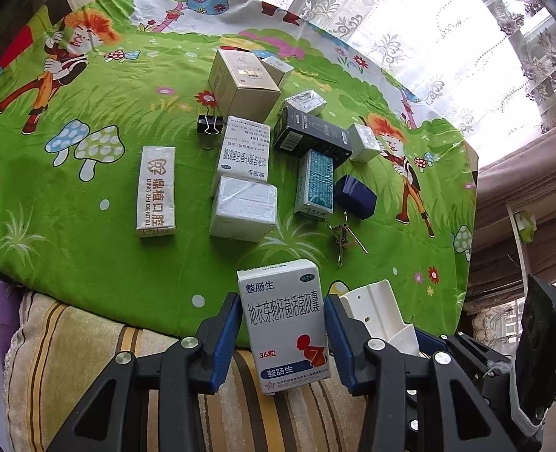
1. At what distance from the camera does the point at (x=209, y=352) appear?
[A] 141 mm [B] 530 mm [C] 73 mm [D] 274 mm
[C] 73 mm
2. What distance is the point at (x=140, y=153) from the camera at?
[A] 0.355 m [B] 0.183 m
[B] 0.183 m
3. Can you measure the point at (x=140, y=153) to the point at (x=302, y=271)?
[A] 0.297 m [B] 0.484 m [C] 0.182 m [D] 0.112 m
[C] 0.182 m
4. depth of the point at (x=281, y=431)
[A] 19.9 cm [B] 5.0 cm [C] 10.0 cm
[C] 10.0 cm
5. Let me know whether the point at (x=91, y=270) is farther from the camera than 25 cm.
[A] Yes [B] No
[B] No
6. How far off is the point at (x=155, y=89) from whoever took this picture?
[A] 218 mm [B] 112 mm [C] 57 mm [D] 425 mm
[A] 218 mm
